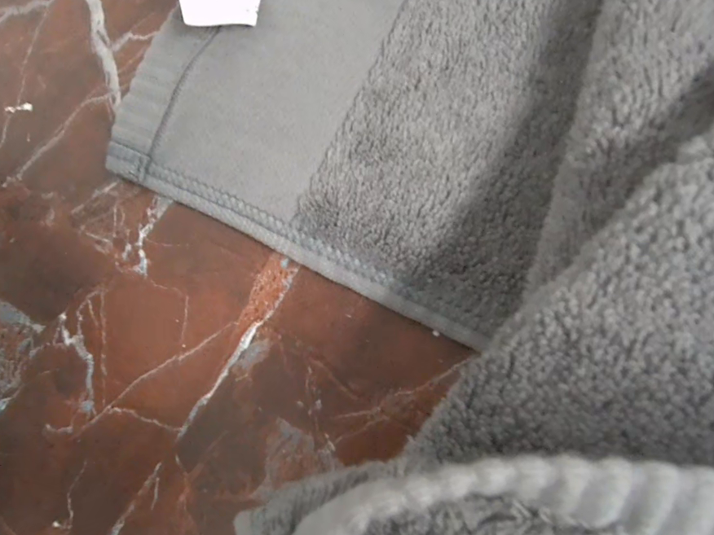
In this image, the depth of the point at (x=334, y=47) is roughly 19 cm.
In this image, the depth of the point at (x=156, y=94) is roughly 18 cm.
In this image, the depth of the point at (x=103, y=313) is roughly 18 cm.
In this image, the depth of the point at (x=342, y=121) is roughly 18 cm.
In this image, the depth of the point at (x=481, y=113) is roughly 17 cm.
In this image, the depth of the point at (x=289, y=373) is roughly 16 cm.
